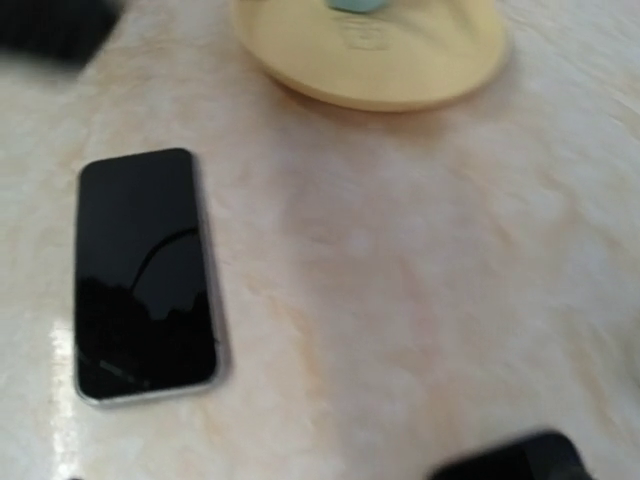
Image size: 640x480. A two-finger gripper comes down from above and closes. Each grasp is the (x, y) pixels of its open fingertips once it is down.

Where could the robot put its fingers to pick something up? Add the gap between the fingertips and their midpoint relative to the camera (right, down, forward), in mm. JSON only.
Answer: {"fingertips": [[61, 278], [225, 250]], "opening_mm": 90, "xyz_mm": [-91, 13, 261]}

